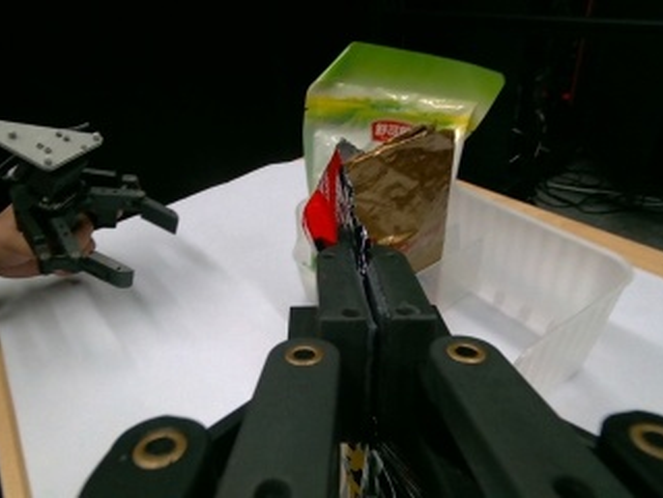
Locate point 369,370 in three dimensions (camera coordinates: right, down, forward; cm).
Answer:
(0.7, 2.1, 8.0)

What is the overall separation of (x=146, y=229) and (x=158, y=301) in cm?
15.3

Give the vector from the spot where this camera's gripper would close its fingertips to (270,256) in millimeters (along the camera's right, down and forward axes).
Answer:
(-73, 2, 382)

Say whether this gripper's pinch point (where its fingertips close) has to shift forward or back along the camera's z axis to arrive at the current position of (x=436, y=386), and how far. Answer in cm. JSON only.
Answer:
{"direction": "back", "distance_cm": 4.6}

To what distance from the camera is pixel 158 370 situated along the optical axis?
14.50 inches

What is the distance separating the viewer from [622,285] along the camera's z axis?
275mm

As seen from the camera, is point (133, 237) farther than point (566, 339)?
Yes

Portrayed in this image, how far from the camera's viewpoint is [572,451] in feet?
0.168

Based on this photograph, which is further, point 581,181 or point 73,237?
point 581,181

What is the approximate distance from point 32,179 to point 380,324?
39.6 cm

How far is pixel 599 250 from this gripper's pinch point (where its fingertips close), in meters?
0.262

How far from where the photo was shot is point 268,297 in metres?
0.435

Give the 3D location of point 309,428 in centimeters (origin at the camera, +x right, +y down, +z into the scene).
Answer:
(-0.3, 2.2, 5.5)

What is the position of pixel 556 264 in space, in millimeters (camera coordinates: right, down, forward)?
(167, 12, 339)

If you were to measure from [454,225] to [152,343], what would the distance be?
287 millimetres

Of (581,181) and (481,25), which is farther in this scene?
(581,181)

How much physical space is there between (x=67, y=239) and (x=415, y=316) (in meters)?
0.379

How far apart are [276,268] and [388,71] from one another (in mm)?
223

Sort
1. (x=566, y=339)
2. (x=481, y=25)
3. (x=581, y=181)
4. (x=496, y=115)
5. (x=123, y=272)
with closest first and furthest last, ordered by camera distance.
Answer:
(x=566, y=339) < (x=123, y=272) < (x=481, y=25) < (x=496, y=115) < (x=581, y=181)

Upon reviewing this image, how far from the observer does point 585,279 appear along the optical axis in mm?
322

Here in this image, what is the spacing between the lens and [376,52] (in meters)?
0.355

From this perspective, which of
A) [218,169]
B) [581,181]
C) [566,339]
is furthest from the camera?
[581,181]

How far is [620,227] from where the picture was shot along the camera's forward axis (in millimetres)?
1669

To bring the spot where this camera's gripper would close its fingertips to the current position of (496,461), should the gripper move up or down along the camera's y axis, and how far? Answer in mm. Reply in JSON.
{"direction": "down", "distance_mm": 17}

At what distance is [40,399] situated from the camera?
35.1cm

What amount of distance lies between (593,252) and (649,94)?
165.5 centimetres

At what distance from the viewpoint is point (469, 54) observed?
1.504 m
